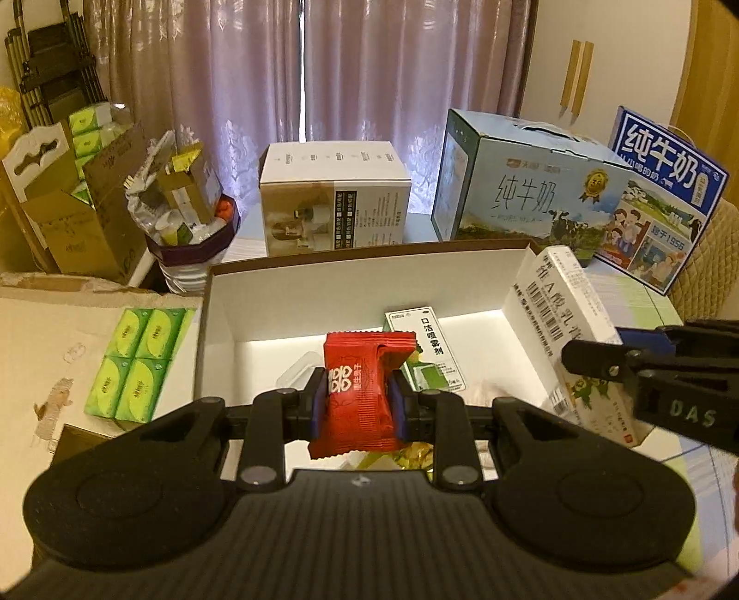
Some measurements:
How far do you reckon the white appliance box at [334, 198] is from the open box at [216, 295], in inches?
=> Around 7.2in
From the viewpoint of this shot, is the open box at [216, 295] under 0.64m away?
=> Yes
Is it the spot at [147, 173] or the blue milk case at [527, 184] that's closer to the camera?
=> The blue milk case at [527, 184]
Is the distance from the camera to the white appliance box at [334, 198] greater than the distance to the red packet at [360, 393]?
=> Yes
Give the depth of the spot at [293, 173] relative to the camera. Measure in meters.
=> Around 0.392m
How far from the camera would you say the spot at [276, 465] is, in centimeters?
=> Around 6.4cm
